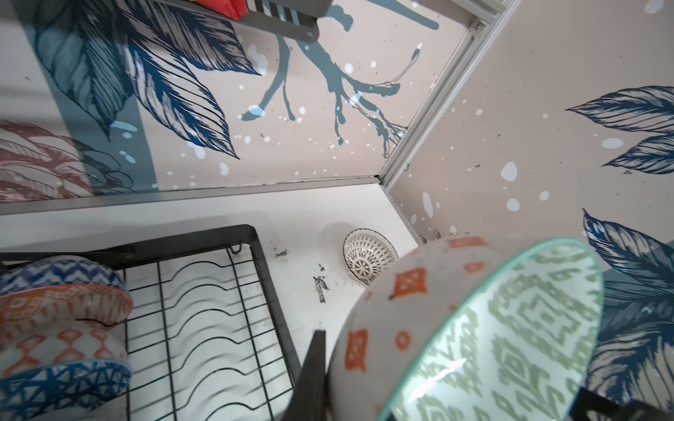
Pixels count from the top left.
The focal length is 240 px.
Between the point at (197, 44) and the point at (506, 24), the one lying at greater depth is the point at (506, 24).
The point at (521, 221) has a depth from the camera of 45.9 centimetres.
Measured from the camera, the farther of the point at (592, 365) and the point at (440, 171) is the point at (440, 171).
The distance from the camera to the point at (106, 91) is 31.8 centimetres.
The z-distance from the camera to the point at (262, 126) is 45.8 centimetres.
